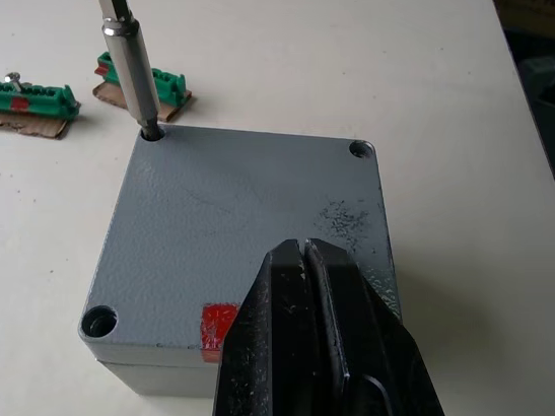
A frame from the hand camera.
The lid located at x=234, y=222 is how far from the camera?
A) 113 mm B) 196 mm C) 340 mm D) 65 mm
A)
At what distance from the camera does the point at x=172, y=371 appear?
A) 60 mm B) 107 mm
B)
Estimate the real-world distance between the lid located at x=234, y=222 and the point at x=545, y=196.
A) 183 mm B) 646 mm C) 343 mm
A)
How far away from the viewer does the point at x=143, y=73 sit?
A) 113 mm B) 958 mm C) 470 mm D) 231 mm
A)
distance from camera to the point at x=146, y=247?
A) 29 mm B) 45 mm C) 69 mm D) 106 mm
D)
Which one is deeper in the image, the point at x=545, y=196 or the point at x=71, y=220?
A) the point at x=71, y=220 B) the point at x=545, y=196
B)
